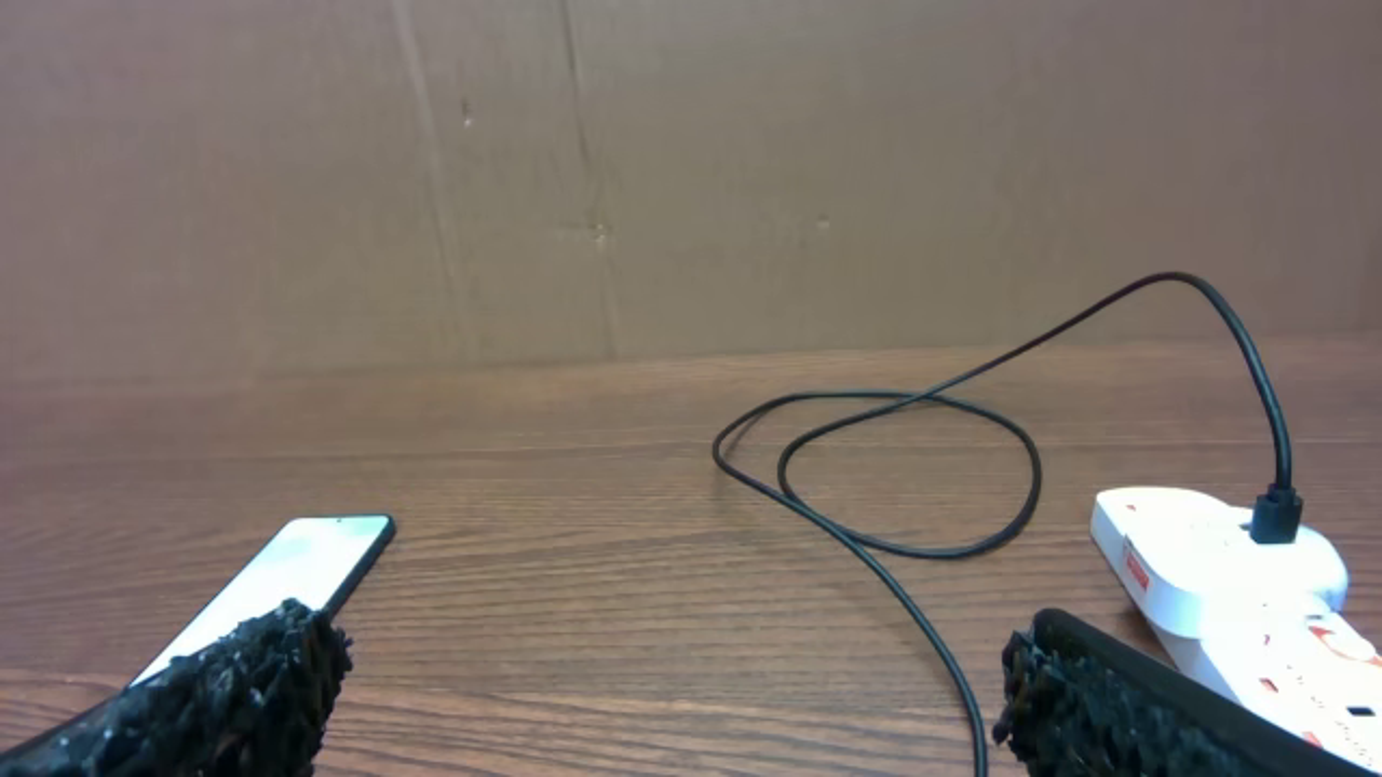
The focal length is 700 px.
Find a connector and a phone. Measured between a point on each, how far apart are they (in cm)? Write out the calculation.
Connector: at (1279, 506), depth ≈ 26.4 cm
Phone: at (309, 568), depth ≈ 40.3 cm
Gap across the image ≈ 44.8 cm
Depth gap = 40.3 - 26.4 = 13.9 cm
Straight-line distance = √(gap across the image² + depth gap²) = √(44.8² + 13.9²) = 46.9 cm
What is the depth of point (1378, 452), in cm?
41.3
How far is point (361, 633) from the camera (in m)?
0.363
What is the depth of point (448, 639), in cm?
35.4
